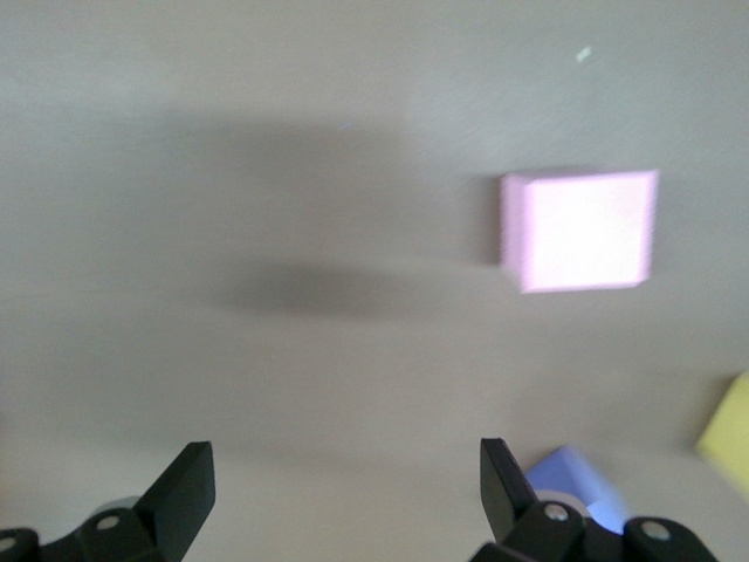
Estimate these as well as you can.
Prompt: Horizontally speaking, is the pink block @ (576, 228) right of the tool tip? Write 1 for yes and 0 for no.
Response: 1

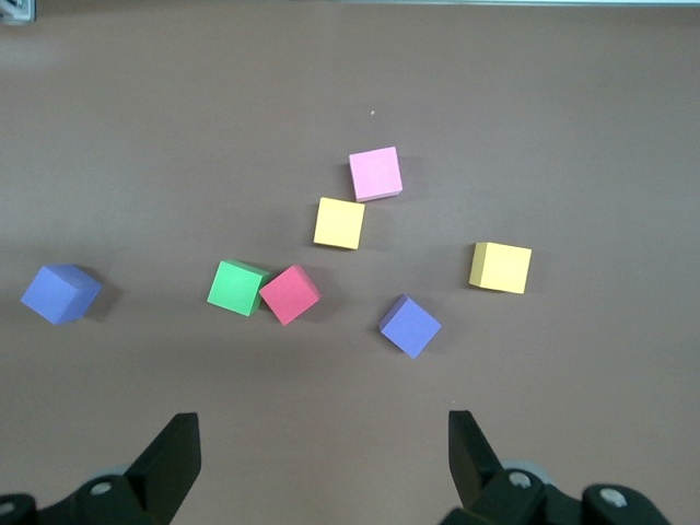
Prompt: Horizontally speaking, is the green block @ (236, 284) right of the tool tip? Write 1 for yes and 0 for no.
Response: 0

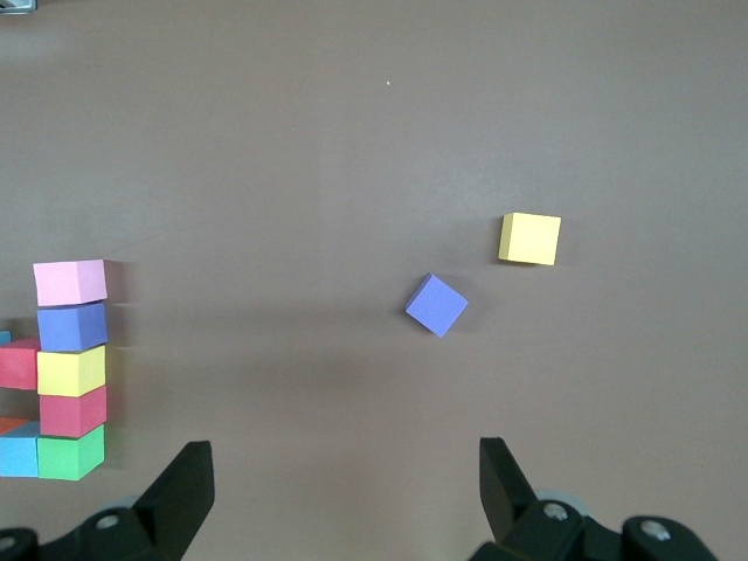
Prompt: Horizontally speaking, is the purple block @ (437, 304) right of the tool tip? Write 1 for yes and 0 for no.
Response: 1

